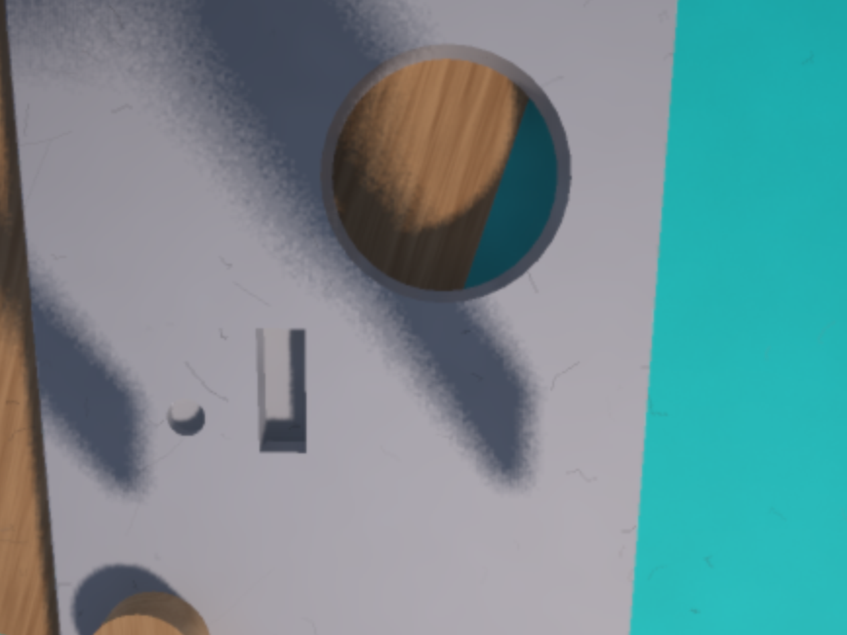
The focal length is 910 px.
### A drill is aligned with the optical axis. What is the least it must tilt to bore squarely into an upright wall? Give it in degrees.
82

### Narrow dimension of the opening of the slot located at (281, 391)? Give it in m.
0.01

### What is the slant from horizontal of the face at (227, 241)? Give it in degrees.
0

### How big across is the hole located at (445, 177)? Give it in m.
0.05

